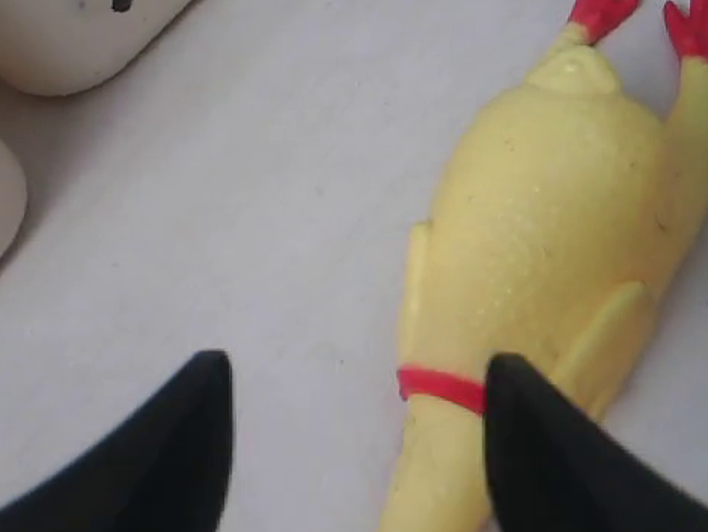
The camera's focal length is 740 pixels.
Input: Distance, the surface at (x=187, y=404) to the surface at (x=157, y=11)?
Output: 332mm
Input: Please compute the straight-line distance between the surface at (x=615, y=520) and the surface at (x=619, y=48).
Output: 295mm
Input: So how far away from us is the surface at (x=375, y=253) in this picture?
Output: 308mm
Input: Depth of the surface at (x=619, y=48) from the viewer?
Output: 326mm
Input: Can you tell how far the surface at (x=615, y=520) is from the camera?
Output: 74mm
